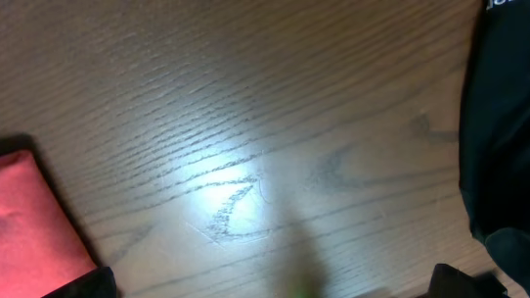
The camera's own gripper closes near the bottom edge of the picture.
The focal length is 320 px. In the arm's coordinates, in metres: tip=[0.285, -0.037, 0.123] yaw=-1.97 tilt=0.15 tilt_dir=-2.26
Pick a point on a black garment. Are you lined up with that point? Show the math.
Black garment: at (523, 98)
Where the gripper would land: (242, 136)
Offset right in the picture ≈ 0.182 m
Offset up in the picture ≈ 0.026 m
Picture right, in the arm's axes = (cos(yaw), sin(yaw)) = (cos(-1.97), sin(-1.97)) = (-0.389, -0.921)
Picture up, in the arm's axes = (-sin(yaw), cos(yaw)) = (0.921, -0.389)
Move = offset right × picture right + offset up × picture up = 0.182 × (-0.389, -0.921) + 0.026 × (0.921, -0.389) = (-0.047, -0.178) m
New position = tip + move = (0.285, -0.037) + (-0.047, -0.178) = (0.238, -0.215) m
Length of the move = √((-0.047)² + (-0.178)²) = 0.184 m
Lined up (within 0.02 m)? 0.184 ≥ 0.02, so no
